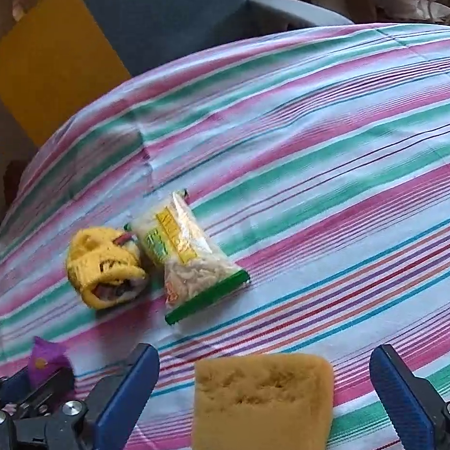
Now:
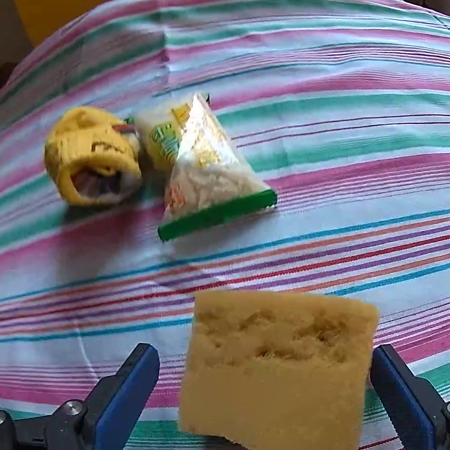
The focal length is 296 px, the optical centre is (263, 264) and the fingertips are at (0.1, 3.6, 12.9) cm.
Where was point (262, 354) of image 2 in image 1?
[239, 401]
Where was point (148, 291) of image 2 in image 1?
[167, 363]
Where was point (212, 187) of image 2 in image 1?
[196, 279]
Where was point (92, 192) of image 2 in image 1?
[111, 297]
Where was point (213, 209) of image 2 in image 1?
[201, 295]
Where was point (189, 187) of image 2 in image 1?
[179, 283]
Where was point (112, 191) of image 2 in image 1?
[126, 291]
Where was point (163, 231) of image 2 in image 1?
[169, 318]
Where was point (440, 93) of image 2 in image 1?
[388, 120]
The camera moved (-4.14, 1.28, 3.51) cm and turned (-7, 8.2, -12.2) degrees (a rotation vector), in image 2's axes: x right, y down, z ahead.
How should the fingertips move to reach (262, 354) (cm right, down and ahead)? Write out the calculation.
Match in image 1: (239, 401)
Lens distortion: large, but it has little effect on this depth
With the camera's turn undone = (239, 401) rotated by (7, -8.2, 12.2) degrees = (174, 350)
Disparity in x = 174 - 262 = -88 px
Pixels from centre = 174 - 263 = -89 px
Depth = (focal length * move right - pixels from centre * move ahead) / disparity = (296 * (-4.14) - (-89) * 3.51) / (-88) = (-1225.44 - (-312.39)) / (-88) = -913.05 / (-88) = 10.4 cm
Right of the camera = (x - centre x) * depth / focal length = (262 - 263) * 10.4 / 296 = 0.0 cm
Down from the camera = (y - centre y) * depth / focal length = (354 - 264) * 10.4 / 296 = 3.2 cm
Offset = (right, down, depth) - fingertips = (0.0, 3.2, 10.4) - (0.1, 3.6, 12.9) = (-0.1, -0.4, -2.5) cm
Is that point where the fingertips would close? maybe
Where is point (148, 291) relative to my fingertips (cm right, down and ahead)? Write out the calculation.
Match in image 1: (167, 363)
Lens distortion: too large to triangulate
Estimated depth: about 14.2 cm
Right of the camera: about -5.9 cm
Down from the camera: about 1.4 cm
Offset = (right, down, depth) - fingertips = (-5.9, 1.4, 14.2) - (0.1, 3.6, 12.9) = (-6.0, -2.2, 1.3) cm
Is that point where the fingertips would close? no
